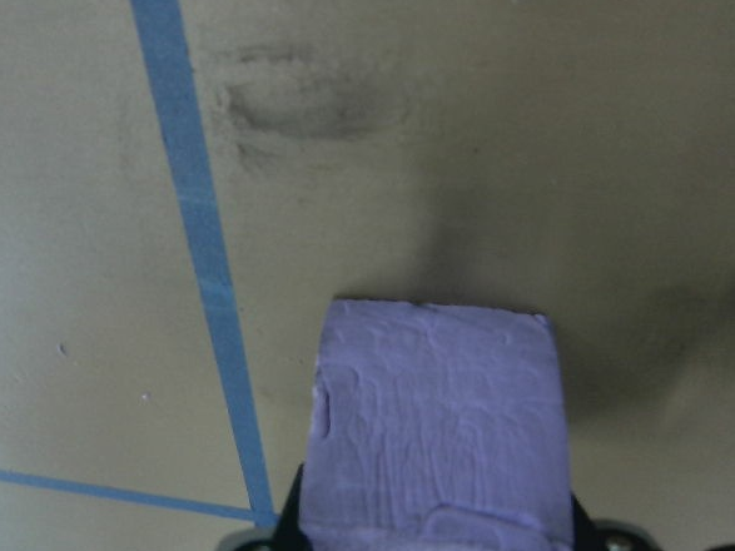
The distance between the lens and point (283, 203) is 0.142 m.
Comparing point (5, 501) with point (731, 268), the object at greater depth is point (5, 501).
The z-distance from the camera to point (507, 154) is 0.124 m.
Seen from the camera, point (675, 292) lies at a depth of 0.141 m.
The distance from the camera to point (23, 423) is 0.234 m.
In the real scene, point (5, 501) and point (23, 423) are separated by 0.086 m, point to point.
